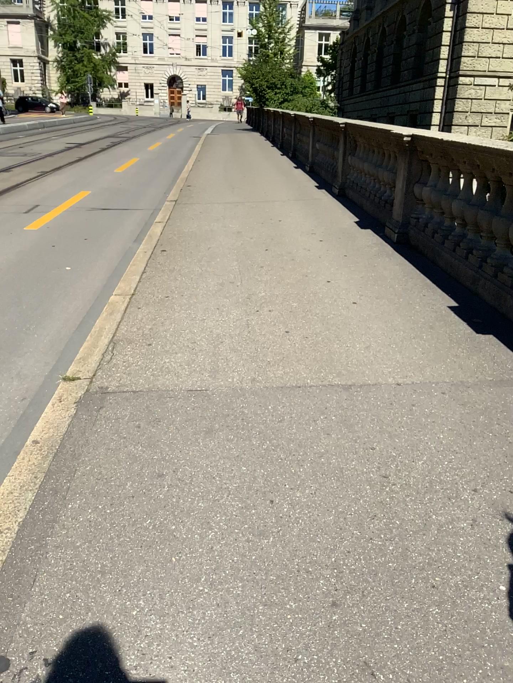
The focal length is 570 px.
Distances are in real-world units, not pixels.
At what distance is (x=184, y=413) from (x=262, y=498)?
0.70 metres

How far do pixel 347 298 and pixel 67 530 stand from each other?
2.68 metres

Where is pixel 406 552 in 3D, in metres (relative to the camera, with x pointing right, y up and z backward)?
(0.48, -0.69, -1.84)

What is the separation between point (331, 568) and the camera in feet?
5.83

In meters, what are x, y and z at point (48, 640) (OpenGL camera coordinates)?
(-0.57, -0.82, -1.55)

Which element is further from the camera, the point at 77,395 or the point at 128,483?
the point at 77,395

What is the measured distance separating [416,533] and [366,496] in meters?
0.24

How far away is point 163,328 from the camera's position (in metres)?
3.60

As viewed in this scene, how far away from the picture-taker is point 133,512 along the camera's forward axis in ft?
6.63

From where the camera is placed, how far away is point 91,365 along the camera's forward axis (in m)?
3.11

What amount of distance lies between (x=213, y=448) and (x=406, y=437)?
83 centimetres

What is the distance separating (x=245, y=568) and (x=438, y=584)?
0.58 m

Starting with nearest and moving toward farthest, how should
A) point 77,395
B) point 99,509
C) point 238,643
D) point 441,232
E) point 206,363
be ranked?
point 238,643
point 99,509
point 77,395
point 206,363
point 441,232

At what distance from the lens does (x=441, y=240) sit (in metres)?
4.89

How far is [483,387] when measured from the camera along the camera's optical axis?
2.92 metres

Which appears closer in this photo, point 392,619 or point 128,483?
point 392,619

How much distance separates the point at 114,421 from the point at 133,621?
1113 mm

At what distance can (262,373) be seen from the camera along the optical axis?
304 cm

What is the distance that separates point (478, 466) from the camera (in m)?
2.27

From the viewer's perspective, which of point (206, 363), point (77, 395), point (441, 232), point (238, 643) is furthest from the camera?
point (441, 232)

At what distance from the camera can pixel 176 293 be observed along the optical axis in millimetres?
4133

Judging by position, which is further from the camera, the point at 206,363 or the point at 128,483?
the point at 206,363

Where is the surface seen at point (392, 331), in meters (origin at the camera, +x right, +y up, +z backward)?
(0.85, 0.05, -3.58)
